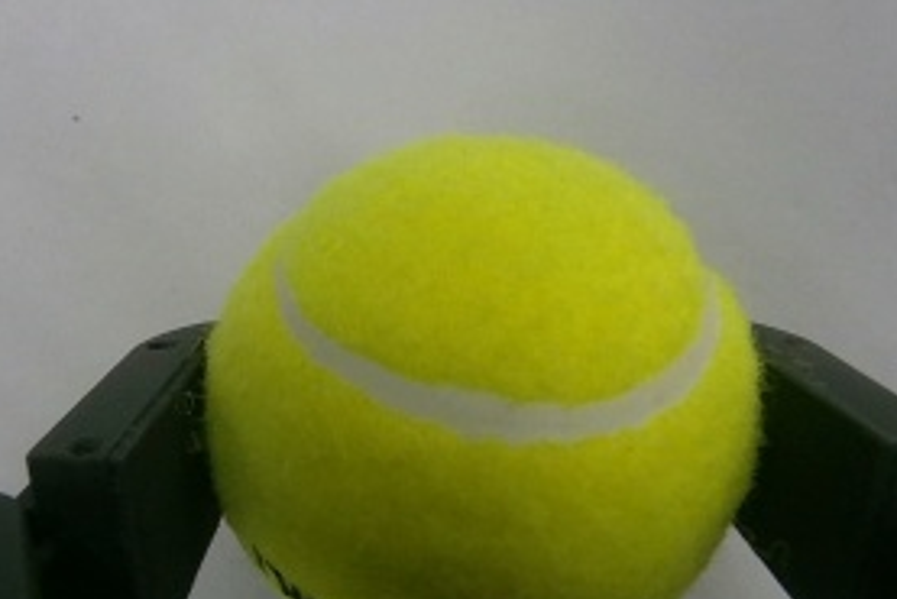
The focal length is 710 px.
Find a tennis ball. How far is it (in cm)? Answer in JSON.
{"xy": [480, 357], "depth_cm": 6.8}
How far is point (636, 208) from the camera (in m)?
0.081
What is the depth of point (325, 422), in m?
0.071
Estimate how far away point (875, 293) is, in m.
0.132
